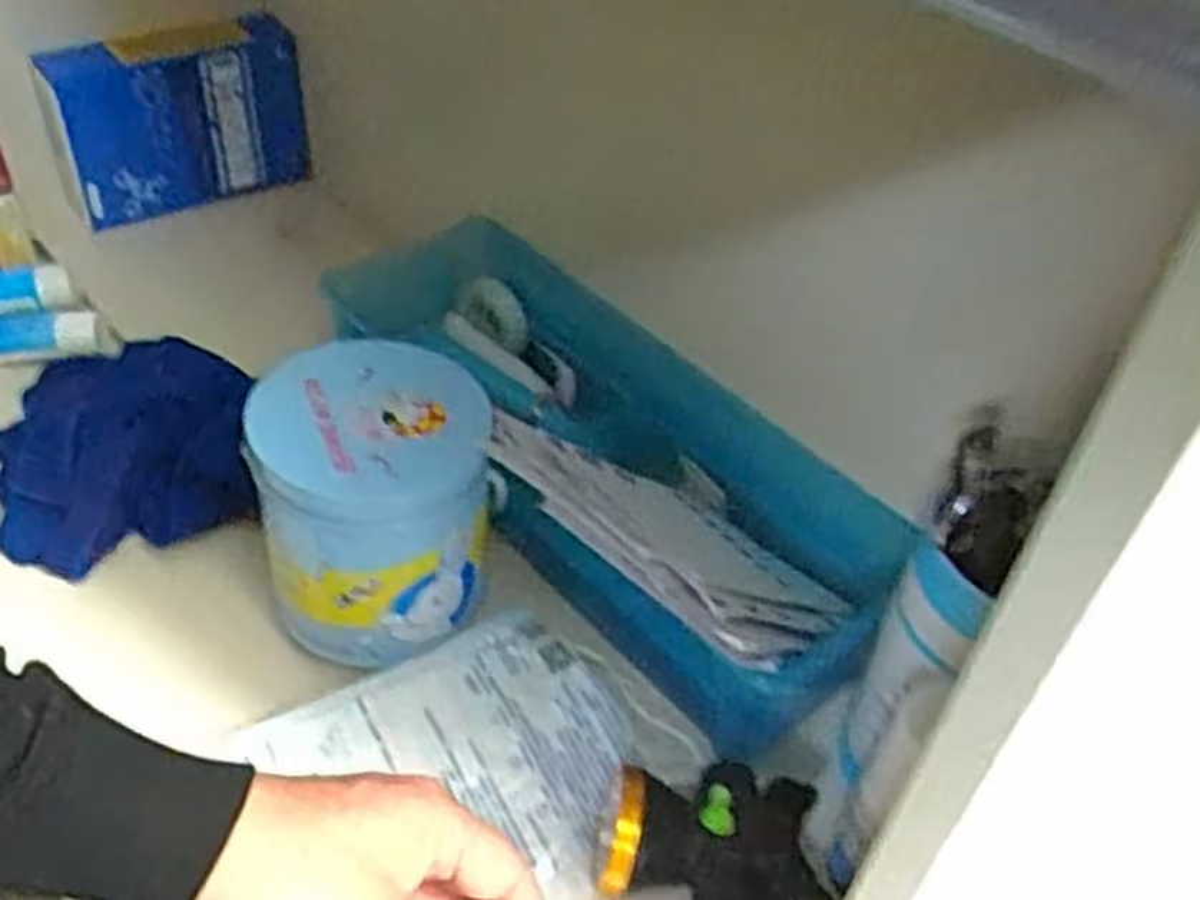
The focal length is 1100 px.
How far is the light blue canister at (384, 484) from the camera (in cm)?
51.6
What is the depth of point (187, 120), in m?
0.737
